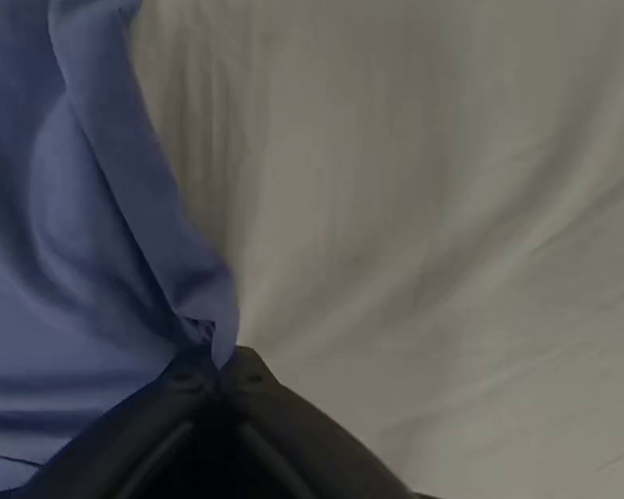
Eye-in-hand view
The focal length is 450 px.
(1) Give me the depth of the spot at 290,406. A rough figure will do. Say it as you would aloud.
Solution: Eighty-four millimetres
(2) Give me the depth of the spot at 331,240. A rough figure will do. Say it as you would aloud.
Solution: One hundred thirty millimetres
(3) Give me the depth of the spot at 39,400. A rough figure will do. Say it as you would aloud.
Solution: One hundred seventeen millimetres
(4) Give me the depth of the spot at 219,94. A rough figure will do. Say it as you would aloud.
Solution: One hundred twenty-four millimetres
